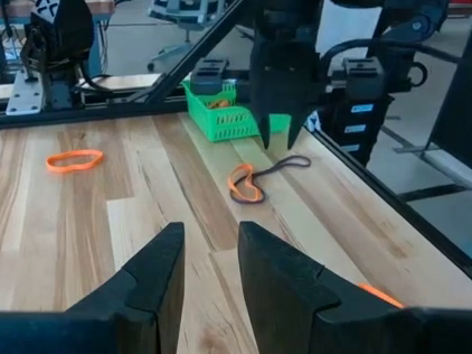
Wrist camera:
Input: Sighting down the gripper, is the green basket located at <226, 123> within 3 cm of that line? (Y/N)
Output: N
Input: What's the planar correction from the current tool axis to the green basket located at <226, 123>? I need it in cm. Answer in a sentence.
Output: To line the gripper up with the green basket located at <226, 123> in its own frame, it should move 5.0 cm to the right and 4.8 cm down.
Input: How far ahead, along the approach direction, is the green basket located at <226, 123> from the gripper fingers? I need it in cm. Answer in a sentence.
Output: Depth-wise, along the approach, the green basket located at <226, 123> lies in front of the fingers by 40.2 cm.
